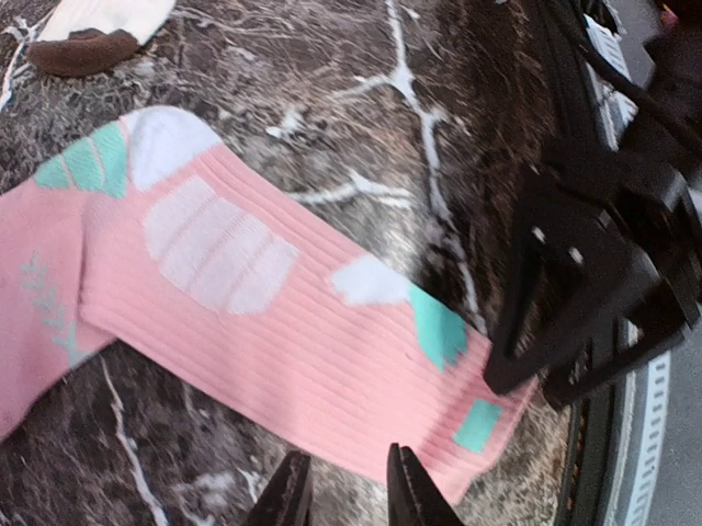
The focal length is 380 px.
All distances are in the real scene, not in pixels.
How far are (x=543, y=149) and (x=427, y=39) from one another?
107 millimetres

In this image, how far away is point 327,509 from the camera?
144 millimetres

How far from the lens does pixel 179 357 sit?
5.19 inches

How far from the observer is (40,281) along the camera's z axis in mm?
117

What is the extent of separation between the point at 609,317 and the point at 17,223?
23.0cm

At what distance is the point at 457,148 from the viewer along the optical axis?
0.185 m

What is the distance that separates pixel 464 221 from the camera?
179 millimetres

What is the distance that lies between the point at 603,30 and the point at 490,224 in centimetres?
28.3

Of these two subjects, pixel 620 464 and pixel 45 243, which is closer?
pixel 45 243

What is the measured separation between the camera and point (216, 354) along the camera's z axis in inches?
5.33

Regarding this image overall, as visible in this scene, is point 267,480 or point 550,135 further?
point 550,135

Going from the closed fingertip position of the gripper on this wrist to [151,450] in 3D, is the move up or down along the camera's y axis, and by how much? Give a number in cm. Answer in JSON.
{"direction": "down", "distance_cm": 2.4}

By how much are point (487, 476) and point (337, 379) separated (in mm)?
102

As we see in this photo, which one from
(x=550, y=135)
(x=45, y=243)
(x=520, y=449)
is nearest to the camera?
(x=45, y=243)

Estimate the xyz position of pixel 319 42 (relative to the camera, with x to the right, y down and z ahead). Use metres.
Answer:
(-0.012, -0.117, 0.174)

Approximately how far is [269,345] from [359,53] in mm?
153

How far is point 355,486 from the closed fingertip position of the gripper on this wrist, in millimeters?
72

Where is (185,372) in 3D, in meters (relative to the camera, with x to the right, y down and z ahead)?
(-0.060, 0.042, 0.133)

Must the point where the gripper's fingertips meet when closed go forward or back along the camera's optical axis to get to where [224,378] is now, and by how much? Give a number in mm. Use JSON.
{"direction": "forward", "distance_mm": 44}

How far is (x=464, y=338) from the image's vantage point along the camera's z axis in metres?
0.166

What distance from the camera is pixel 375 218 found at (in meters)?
0.168

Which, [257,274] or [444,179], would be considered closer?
[257,274]

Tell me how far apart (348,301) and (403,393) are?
0.154 ft

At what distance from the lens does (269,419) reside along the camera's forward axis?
0.141m

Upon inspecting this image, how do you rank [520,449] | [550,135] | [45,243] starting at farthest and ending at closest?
[550,135] → [520,449] → [45,243]

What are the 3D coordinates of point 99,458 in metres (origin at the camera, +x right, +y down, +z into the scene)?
(-0.104, 0.083, 0.123)

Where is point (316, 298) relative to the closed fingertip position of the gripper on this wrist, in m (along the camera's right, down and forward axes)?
(-0.013, -0.040, 0.058)
